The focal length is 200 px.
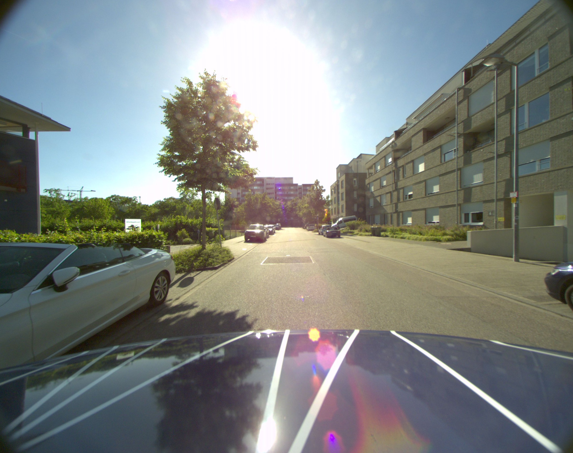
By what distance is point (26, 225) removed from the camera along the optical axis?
10565mm

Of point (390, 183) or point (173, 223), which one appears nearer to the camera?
point (173, 223)

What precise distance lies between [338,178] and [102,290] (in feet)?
179

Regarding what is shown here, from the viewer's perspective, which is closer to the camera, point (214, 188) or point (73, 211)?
point (214, 188)

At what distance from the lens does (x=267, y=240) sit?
2252 centimetres

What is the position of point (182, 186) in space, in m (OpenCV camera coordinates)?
(-4.01, -1.53, 7.95)

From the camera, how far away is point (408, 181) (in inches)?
992

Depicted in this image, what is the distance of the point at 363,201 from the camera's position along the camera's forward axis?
151 ft

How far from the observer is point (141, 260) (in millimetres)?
4027

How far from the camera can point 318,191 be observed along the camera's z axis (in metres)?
38.5

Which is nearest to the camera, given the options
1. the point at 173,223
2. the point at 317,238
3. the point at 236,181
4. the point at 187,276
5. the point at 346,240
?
the point at 187,276

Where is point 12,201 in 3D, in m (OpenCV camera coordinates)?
(-13.50, -1.24, 10.18)

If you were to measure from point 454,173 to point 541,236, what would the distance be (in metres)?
8.96

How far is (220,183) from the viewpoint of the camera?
23.7 feet

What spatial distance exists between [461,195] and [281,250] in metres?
16.4

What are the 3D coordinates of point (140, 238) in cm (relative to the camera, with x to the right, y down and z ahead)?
(-640, 52, 899)

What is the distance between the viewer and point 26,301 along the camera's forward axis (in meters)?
2.01

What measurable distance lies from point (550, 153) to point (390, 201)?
1827 centimetres

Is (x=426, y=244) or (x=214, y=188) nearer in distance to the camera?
(x=214, y=188)

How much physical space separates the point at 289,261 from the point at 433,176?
19708 millimetres

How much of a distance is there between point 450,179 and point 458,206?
8.88 feet

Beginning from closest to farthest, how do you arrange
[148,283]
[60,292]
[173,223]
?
[60,292] < [148,283] < [173,223]

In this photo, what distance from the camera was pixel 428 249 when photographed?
12544 millimetres
